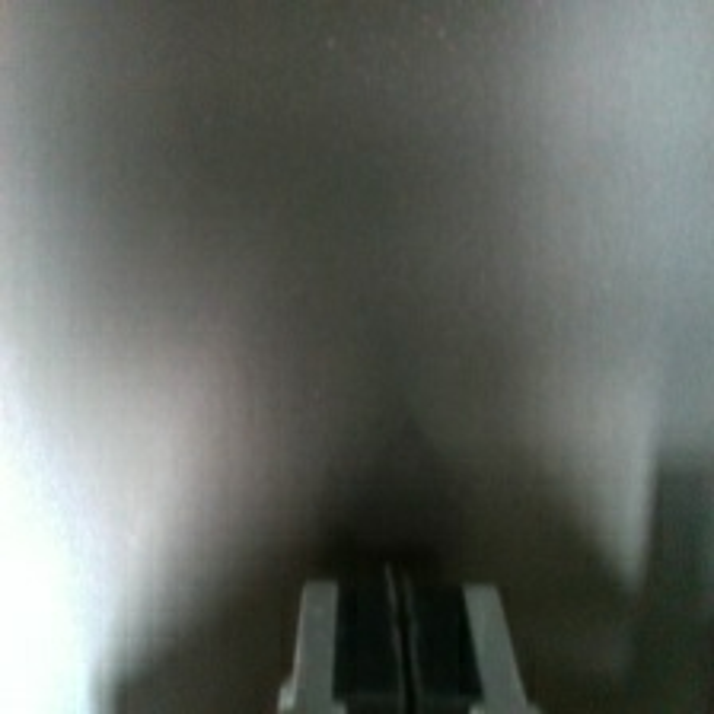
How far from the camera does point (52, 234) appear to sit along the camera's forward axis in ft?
0.247

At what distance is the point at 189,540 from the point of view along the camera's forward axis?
0.087m

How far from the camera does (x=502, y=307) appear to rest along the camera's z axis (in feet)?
0.263

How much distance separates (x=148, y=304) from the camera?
0.078 meters

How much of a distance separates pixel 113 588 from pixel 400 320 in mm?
56

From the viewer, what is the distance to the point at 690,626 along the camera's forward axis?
0.094 metres

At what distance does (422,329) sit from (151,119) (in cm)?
4.4

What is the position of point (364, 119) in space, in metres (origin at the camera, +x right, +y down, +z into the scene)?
(0.000, -0.019, 0.074)

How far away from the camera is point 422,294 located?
79 millimetres

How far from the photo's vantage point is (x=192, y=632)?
0.296 ft

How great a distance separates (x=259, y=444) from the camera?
84 mm

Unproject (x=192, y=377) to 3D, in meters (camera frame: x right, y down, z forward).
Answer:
(-0.027, 0.002, 0.081)

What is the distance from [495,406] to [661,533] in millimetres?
34

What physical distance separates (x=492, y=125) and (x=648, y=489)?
4.6 cm

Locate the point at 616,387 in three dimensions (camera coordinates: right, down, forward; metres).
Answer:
(0.042, 0.003, 0.084)

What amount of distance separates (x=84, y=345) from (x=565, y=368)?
7.7 centimetres

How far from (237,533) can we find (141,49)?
45 millimetres

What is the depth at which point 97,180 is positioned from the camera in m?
0.074
